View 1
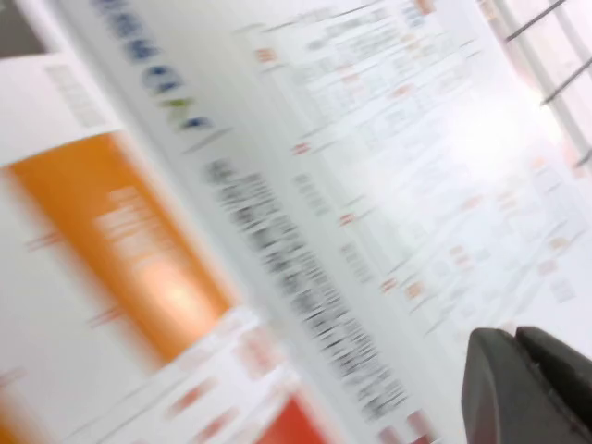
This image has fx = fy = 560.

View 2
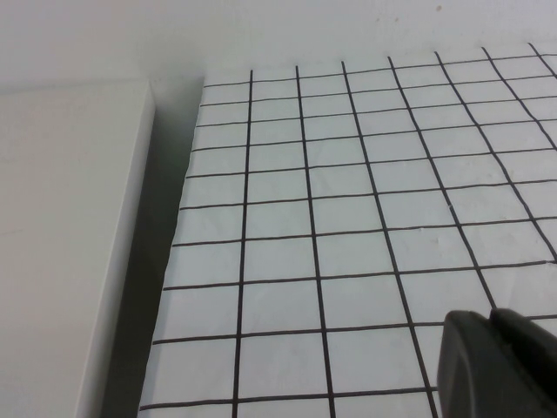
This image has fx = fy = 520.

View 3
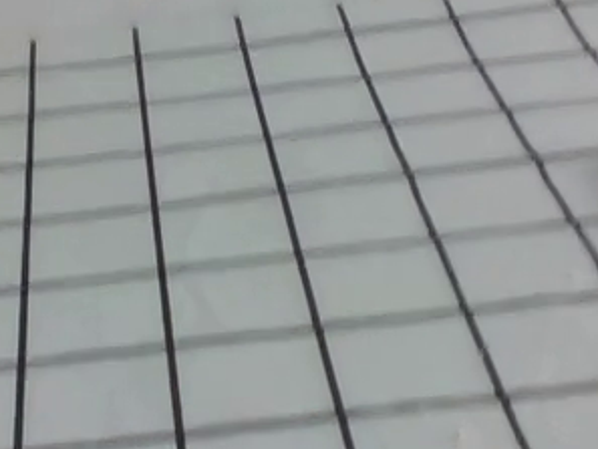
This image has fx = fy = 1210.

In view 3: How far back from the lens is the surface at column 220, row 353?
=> 39.7cm.
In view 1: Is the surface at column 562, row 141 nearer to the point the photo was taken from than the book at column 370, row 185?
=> No.
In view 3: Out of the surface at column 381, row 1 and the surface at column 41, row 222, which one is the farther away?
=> The surface at column 381, row 1.
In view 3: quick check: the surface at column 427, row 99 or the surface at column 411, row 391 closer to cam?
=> The surface at column 411, row 391.
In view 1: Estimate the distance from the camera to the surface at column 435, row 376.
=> 25.0cm.
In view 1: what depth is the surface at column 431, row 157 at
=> 27.3cm.
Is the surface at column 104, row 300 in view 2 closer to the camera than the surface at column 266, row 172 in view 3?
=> Yes.
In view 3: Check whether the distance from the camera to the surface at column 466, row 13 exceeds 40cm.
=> Yes.
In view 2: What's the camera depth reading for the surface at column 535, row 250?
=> 33.8cm.
